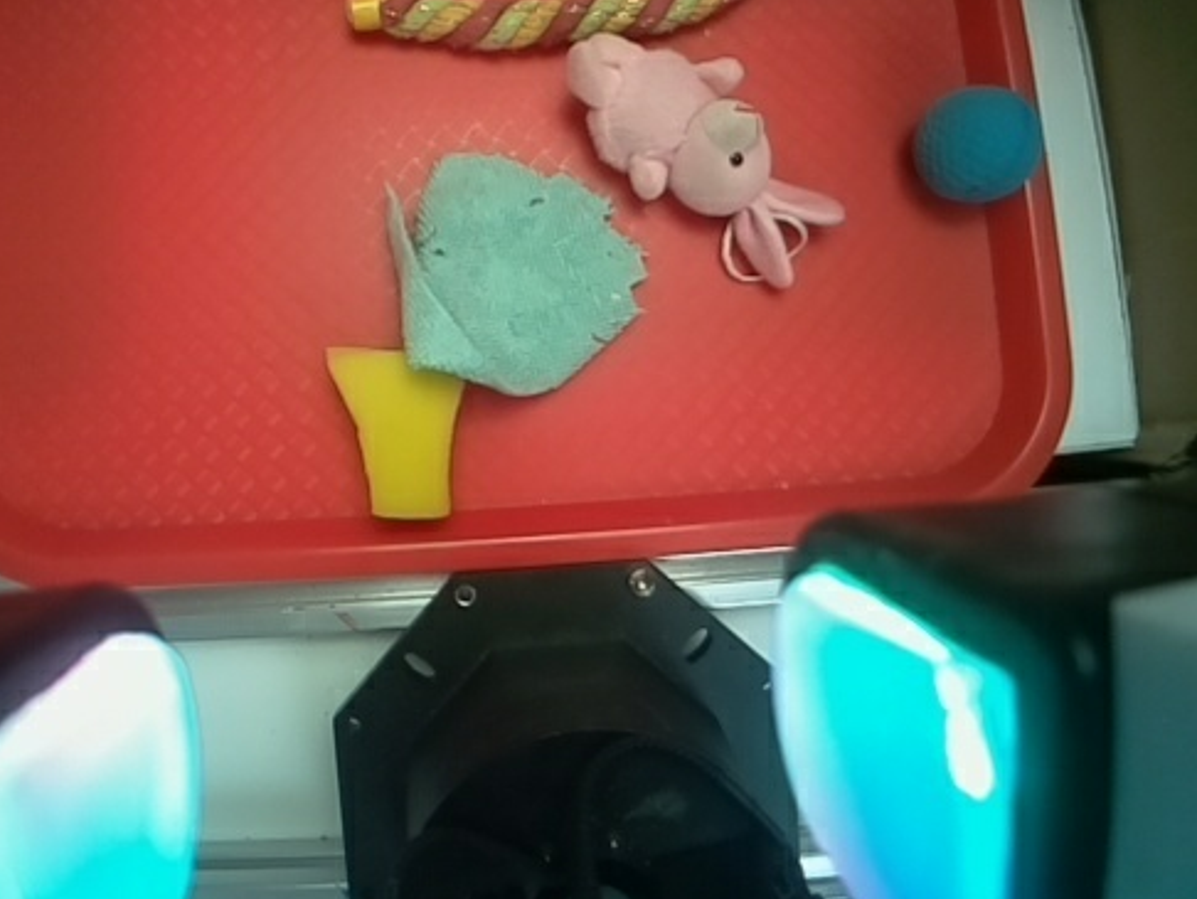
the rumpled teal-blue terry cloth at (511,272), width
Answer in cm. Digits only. 8.8
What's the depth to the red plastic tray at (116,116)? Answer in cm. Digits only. 28.9
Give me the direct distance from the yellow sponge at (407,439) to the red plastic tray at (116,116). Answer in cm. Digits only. 15.9
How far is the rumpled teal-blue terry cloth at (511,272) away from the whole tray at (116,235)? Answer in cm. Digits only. 14.1
